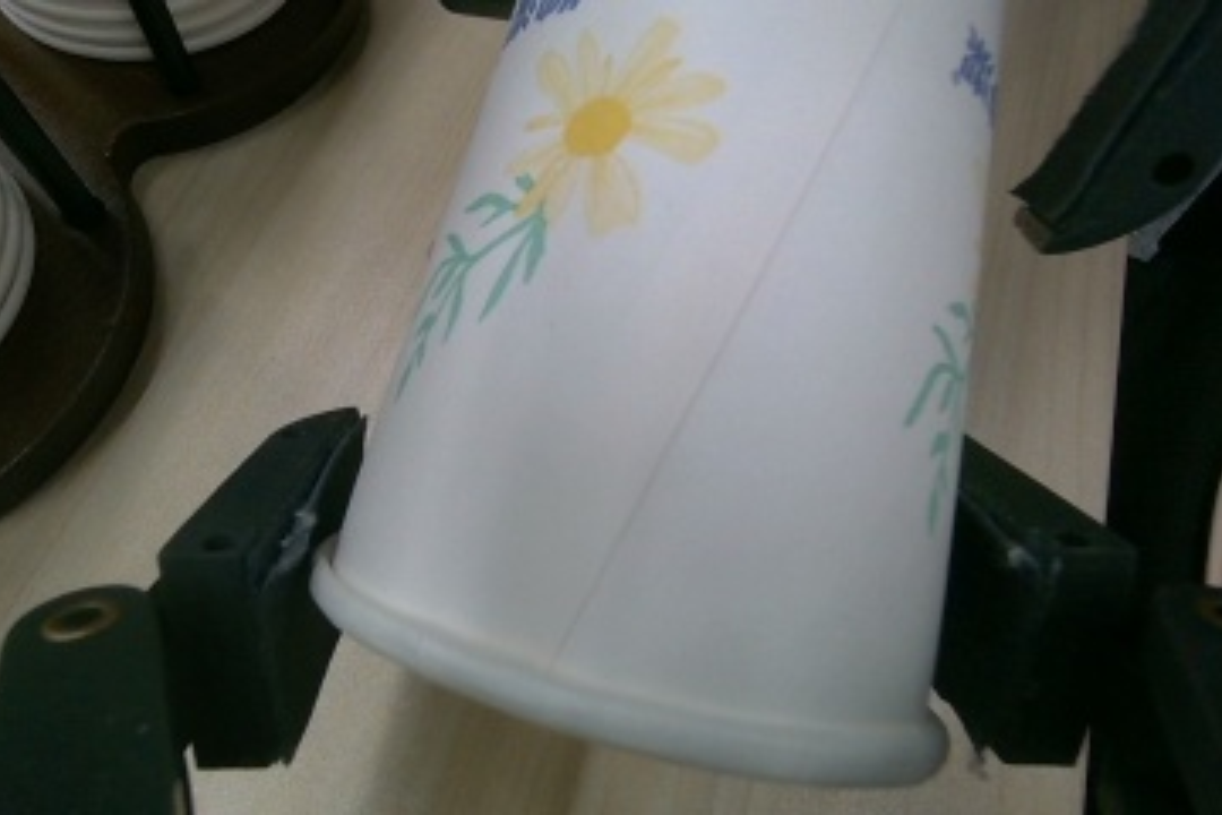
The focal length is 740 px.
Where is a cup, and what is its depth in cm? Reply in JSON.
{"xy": [639, 551], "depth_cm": 4.9}
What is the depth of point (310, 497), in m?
0.07
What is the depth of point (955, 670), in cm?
7.0
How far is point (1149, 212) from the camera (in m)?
0.07
